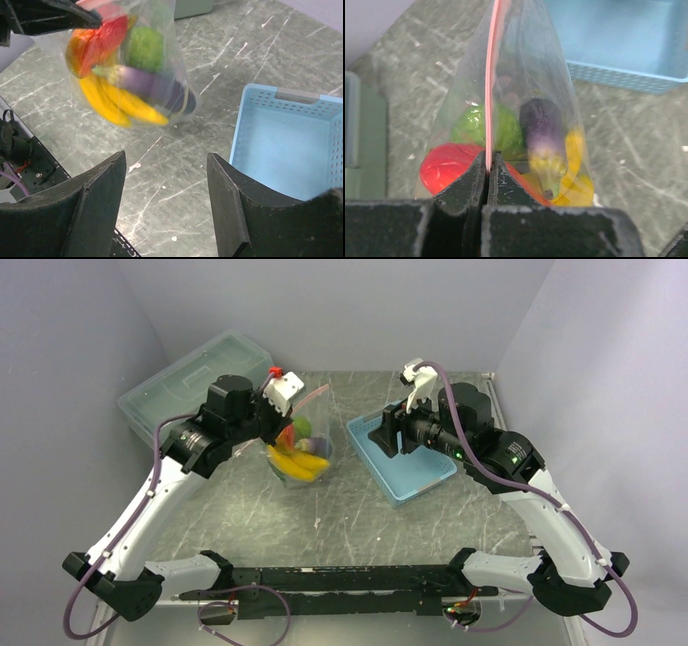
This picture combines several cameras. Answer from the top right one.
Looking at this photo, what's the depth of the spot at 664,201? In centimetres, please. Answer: 42.4 centimetres
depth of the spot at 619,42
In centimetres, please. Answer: 48.8 centimetres
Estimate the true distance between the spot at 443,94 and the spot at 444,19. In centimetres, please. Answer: 18.0 centimetres
